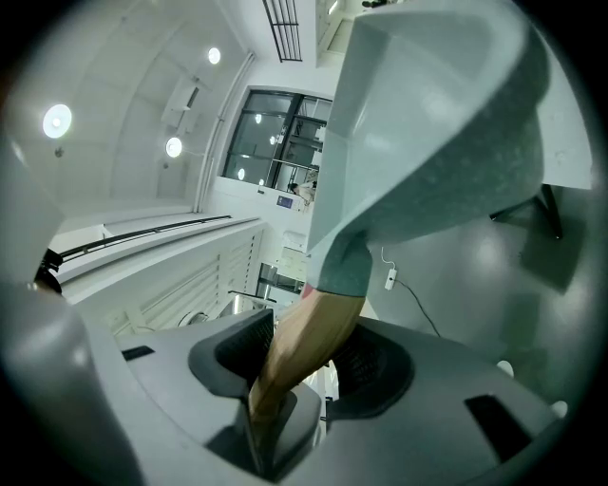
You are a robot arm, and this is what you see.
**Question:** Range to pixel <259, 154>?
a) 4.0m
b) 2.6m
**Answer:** a

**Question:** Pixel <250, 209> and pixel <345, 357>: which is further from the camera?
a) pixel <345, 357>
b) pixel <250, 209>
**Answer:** b

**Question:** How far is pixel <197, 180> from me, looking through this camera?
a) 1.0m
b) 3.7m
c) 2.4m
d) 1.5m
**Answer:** b

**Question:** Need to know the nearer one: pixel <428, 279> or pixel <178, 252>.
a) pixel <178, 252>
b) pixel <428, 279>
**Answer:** b

